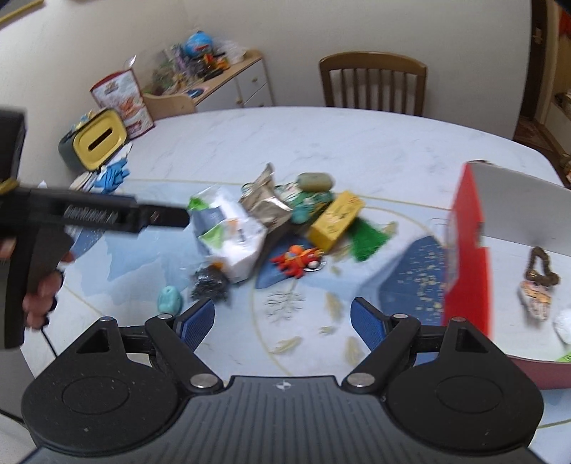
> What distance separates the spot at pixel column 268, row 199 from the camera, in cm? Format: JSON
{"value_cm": 31.7}
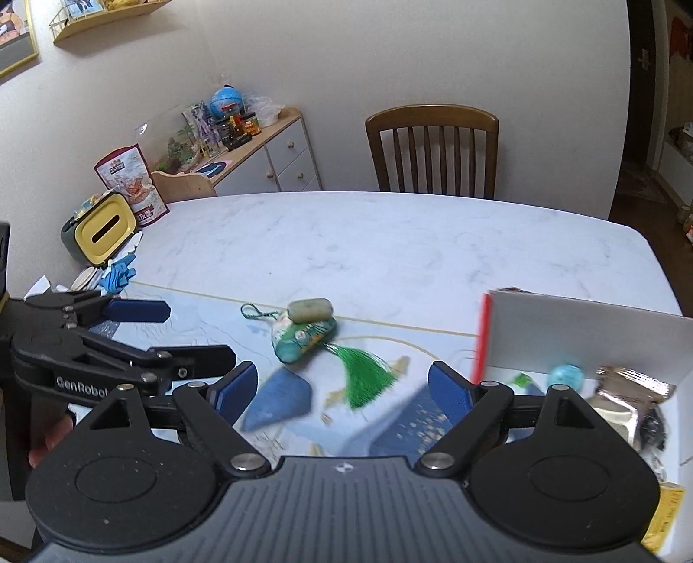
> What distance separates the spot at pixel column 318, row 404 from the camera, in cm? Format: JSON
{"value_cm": 32.1}
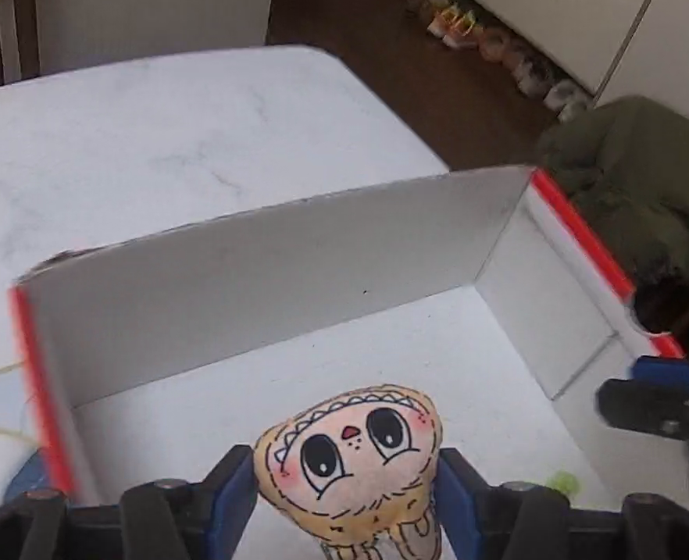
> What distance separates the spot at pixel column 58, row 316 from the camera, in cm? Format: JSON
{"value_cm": 22.8}
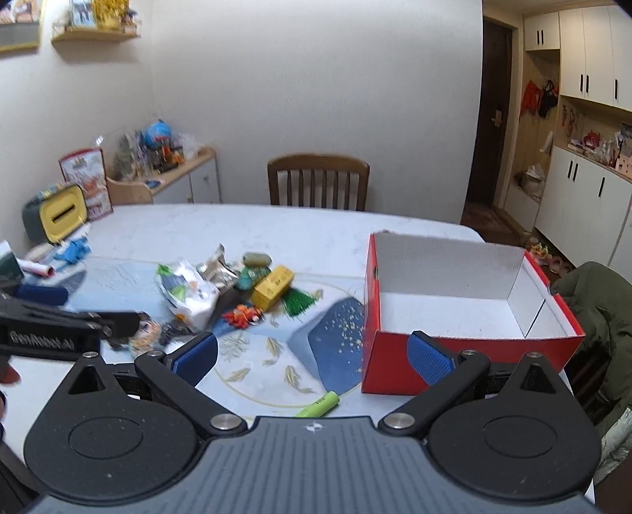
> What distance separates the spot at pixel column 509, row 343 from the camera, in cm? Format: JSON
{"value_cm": 24.7}
